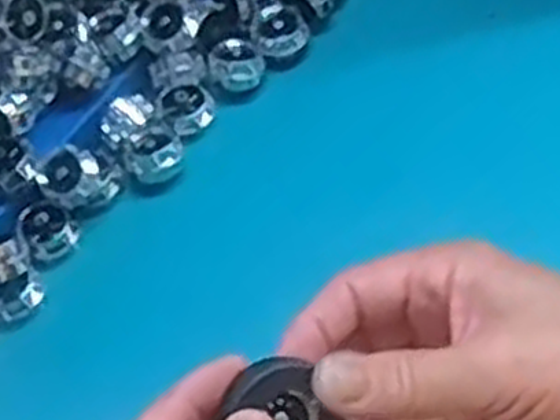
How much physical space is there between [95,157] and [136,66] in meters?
0.045

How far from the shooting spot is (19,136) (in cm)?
45.1

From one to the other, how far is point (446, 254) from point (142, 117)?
0.563ft

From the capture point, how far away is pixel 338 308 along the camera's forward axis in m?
0.356

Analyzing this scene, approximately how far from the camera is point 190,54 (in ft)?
1.574

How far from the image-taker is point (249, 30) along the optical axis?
1.609ft

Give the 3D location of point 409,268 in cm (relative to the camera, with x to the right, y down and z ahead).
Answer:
(4.3, 1.9, 35.3)

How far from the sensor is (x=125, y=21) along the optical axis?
0.478 metres

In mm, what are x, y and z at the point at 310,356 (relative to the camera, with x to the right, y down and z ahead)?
(10, 48, 350)

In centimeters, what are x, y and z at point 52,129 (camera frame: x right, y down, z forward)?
(-9.7, -3.4, 46.8)

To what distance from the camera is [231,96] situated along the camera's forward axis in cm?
48.2

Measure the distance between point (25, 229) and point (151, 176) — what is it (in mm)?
56

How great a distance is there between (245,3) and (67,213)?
12.9 centimetres

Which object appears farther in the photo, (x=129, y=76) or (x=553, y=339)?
(x=129, y=76)

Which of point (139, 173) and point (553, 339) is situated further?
point (139, 173)

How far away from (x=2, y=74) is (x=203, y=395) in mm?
194

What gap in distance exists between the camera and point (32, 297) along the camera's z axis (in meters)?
0.434

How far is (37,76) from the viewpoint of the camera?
1.512 feet

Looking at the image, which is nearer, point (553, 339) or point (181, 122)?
point (553, 339)

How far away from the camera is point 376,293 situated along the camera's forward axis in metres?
0.356

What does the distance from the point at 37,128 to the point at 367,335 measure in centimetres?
18.2
